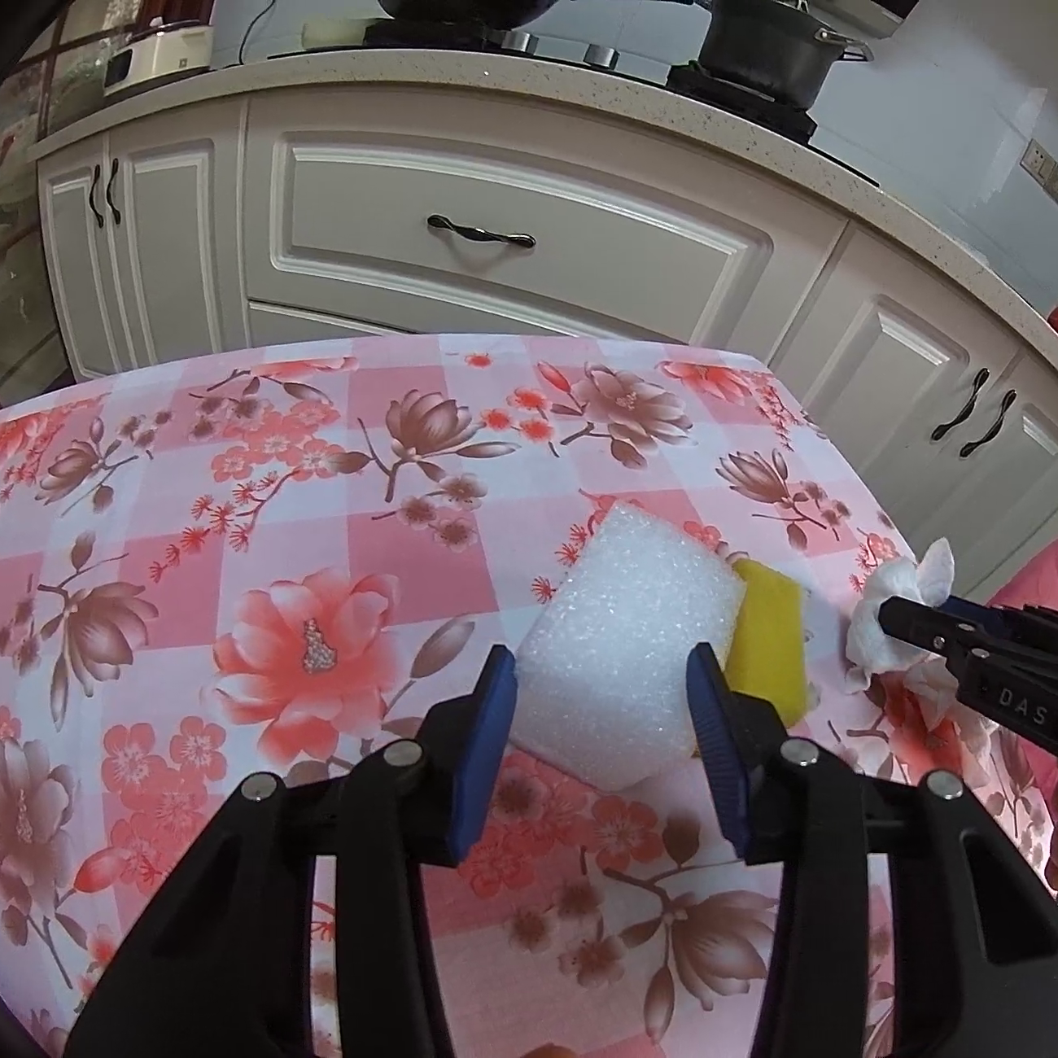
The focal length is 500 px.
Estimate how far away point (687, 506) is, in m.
0.26
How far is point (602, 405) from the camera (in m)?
0.30
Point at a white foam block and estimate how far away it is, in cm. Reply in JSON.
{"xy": [602, 662], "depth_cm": 12.3}
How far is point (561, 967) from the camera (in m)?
0.11
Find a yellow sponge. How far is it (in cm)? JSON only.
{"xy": [765, 662], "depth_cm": 15.1}
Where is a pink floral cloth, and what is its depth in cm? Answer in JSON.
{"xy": [218, 567], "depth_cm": 16.1}
